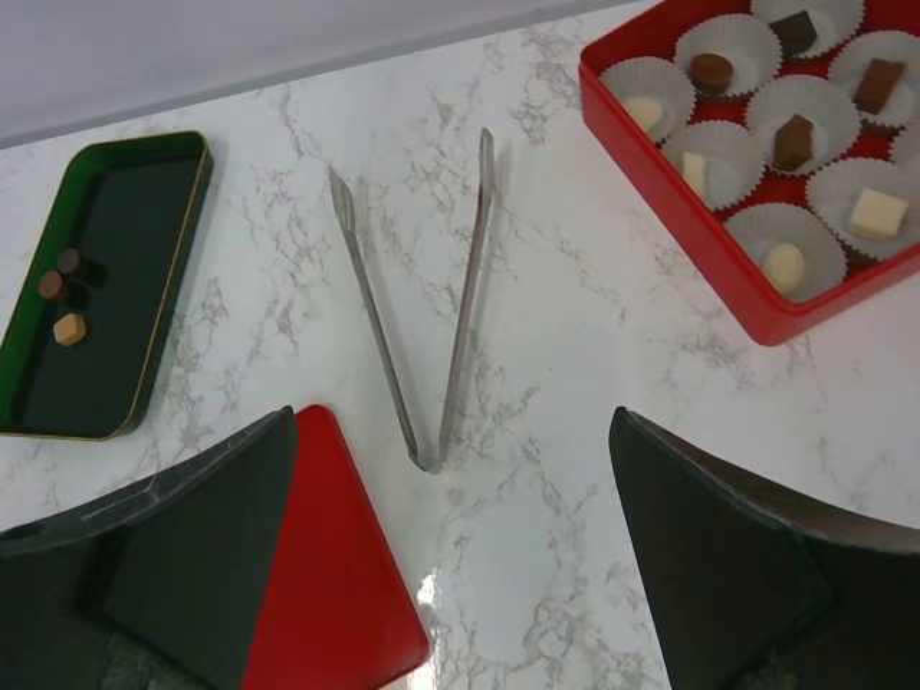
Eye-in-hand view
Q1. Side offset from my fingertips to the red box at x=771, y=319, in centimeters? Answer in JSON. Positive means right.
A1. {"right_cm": 19}

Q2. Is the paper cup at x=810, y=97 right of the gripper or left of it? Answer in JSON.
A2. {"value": "right"}

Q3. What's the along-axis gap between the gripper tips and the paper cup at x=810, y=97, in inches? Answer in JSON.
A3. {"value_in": 12}

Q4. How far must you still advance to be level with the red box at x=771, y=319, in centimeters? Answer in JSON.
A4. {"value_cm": 15}

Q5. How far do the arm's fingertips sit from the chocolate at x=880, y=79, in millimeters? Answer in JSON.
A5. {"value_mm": 430}

